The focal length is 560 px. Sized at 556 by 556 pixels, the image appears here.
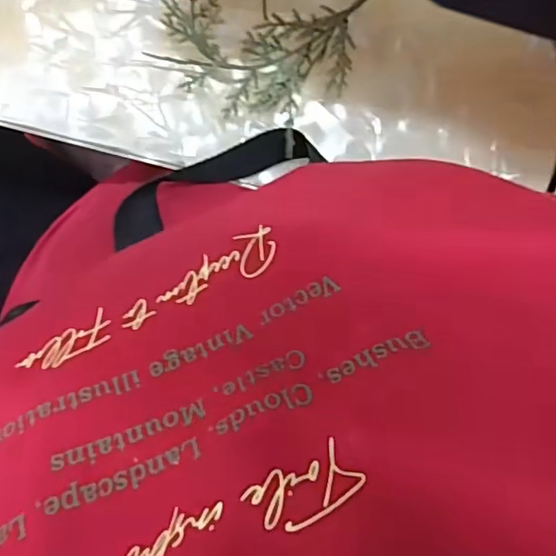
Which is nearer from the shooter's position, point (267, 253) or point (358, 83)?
point (267, 253)

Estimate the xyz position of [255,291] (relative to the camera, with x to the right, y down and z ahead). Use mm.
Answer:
(-8, 4, 184)

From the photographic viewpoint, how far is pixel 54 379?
0.17 meters

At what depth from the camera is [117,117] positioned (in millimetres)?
263

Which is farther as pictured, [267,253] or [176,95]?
[176,95]

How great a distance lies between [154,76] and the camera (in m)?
0.26

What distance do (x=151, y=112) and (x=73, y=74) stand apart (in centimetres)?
4.3

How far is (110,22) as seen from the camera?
24.9 cm

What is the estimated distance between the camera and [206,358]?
0.18 metres

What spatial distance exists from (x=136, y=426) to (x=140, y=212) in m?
0.13

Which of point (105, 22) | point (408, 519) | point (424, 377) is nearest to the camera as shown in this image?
point (408, 519)

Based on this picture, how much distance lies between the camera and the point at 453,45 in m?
0.27

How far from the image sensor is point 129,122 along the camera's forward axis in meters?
0.27

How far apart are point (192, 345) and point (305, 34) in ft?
0.49

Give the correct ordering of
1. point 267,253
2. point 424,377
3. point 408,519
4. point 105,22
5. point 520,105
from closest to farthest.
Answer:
1. point 408,519
2. point 424,377
3. point 267,253
4. point 105,22
5. point 520,105

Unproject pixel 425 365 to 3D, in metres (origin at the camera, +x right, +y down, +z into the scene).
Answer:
(0.037, 0.021, 0.159)

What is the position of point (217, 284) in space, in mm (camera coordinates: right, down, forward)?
(-20, 1, 187)

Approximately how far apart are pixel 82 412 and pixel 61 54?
17.6 cm

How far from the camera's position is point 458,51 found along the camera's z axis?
10.60 inches

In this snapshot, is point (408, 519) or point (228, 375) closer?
point (408, 519)

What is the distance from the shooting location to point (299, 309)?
17.9 centimetres

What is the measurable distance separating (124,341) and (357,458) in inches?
3.10

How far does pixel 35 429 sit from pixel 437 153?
218 mm
